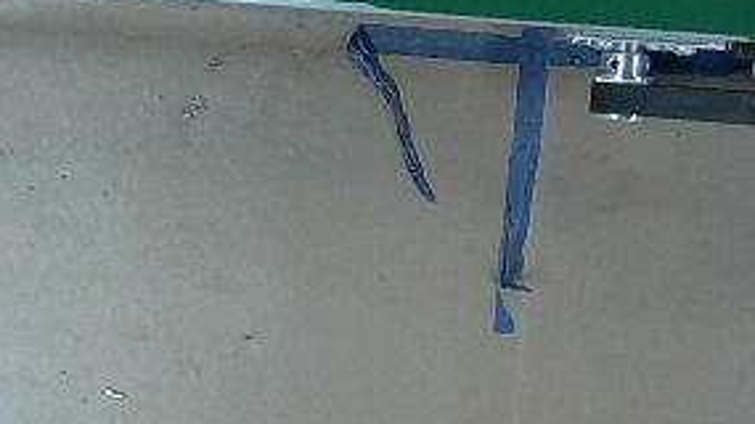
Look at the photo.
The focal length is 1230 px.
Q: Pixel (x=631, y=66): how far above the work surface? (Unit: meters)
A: 0.050
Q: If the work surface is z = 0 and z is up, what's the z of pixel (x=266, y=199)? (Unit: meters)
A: 0.000
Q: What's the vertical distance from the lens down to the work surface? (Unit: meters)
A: 0.434
